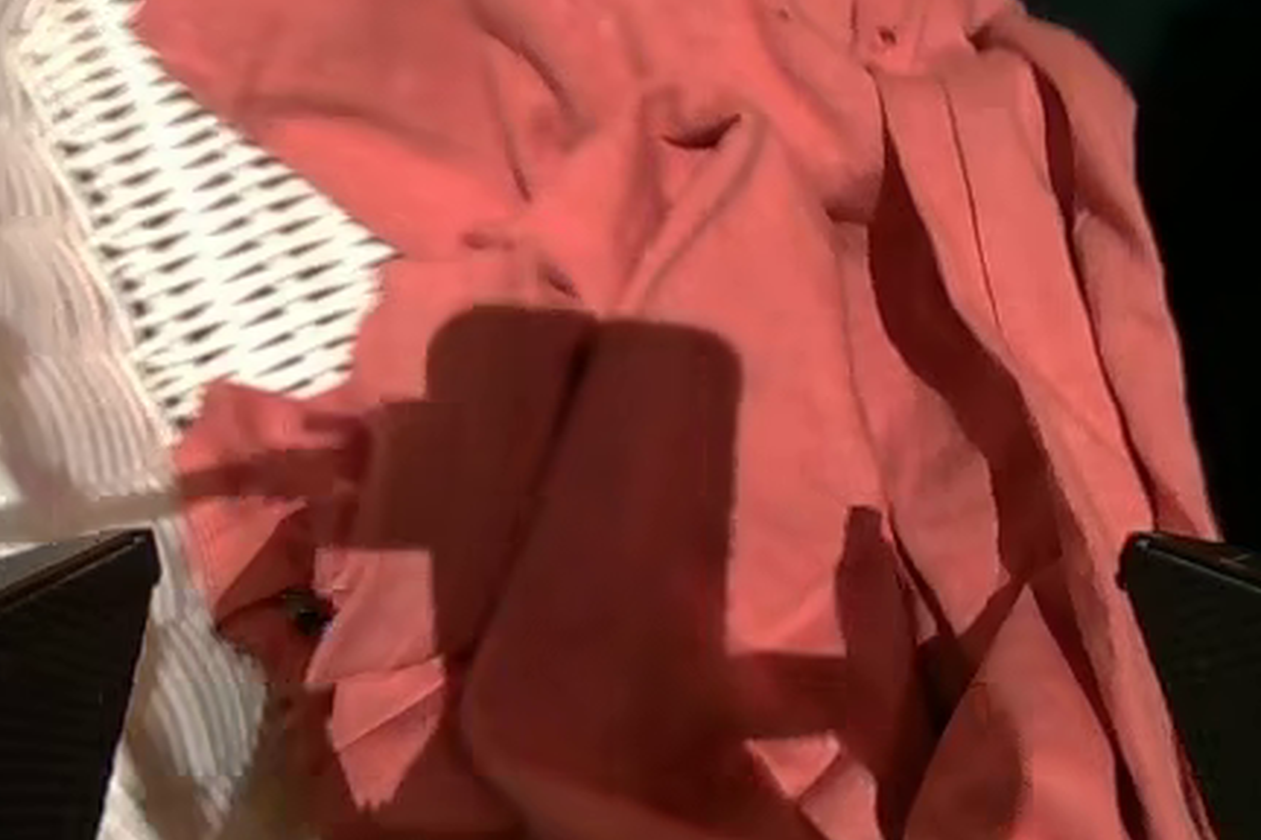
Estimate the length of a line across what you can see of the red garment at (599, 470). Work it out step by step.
True span ≈ 16.0 cm
Endpoints: (191, 518), (1180, 403)
Span in the image = √((1180 − 191)² + (518 − 403)²) = 996 px
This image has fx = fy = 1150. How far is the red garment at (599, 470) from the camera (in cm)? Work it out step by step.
Distance from the camera = focal length × true span ÷ span in the image = 1150 × 16.0 ÷ 996 = 18.5 cm
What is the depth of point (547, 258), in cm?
17.5
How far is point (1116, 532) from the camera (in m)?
0.165
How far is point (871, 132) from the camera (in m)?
0.180
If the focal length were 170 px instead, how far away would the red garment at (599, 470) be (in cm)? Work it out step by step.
Distance from the camera = focal length × true span ÷ span in the image = 170 × 16.0 ÷ 996 = 2.7 cm
